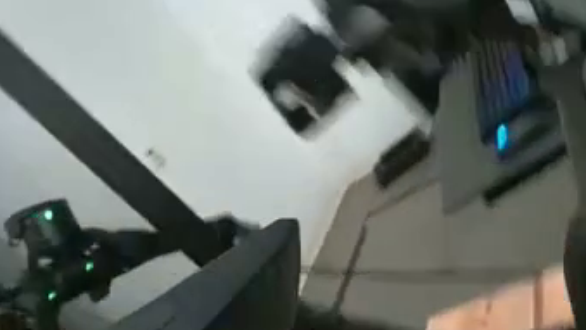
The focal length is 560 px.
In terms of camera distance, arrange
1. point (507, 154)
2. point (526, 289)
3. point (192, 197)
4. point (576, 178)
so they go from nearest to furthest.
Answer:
point (576, 178) < point (526, 289) < point (507, 154) < point (192, 197)

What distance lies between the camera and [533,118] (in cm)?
89.3

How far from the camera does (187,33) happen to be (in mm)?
3709

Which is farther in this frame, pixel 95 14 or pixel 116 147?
pixel 95 14

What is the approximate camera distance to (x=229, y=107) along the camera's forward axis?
12.305 feet

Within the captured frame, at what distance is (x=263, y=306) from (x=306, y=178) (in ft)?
12.727

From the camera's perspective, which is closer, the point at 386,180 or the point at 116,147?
the point at 116,147

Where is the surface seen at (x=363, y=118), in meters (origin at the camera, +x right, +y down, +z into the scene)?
(0.517, -0.336, 3.991)

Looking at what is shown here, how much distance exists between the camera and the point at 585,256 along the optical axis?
0.285ft

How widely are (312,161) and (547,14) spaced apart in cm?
348.5

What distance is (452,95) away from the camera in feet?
4.341

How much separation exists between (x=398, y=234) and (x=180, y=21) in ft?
6.319

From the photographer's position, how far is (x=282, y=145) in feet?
12.943

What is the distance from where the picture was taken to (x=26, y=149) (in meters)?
3.161

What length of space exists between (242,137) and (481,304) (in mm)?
3039

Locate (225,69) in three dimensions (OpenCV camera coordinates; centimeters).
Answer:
(-43.0, -63.2, 380.1)

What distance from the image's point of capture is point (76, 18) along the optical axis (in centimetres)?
335.8

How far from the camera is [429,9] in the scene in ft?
1.059

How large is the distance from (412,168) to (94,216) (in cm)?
198.0

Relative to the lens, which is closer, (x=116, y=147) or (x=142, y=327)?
(x=142, y=327)

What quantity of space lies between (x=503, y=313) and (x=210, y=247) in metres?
0.406

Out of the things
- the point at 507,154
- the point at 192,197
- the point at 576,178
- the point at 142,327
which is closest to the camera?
the point at 142,327

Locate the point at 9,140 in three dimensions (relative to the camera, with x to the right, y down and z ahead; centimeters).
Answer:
(-145.0, -13.1, 315.0)
